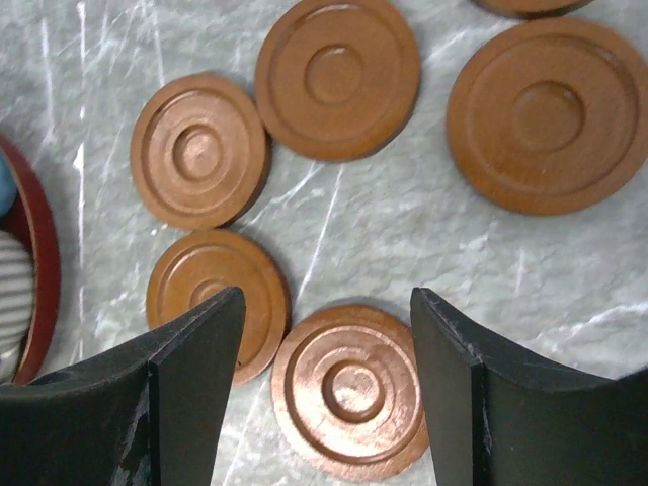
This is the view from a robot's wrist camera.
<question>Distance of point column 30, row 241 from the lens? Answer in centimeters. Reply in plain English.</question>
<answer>The z-distance from the camera to point column 30, row 241 is 36.4 centimetres.</answer>
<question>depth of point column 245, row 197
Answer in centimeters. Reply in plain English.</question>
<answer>Point column 245, row 197 appears at a camera distance of 29.6 centimetres.</answer>
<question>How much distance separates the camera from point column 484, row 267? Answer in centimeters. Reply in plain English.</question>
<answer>In camera coordinates, point column 484, row 267 has a depth of 25.7 centimetres.</answer>
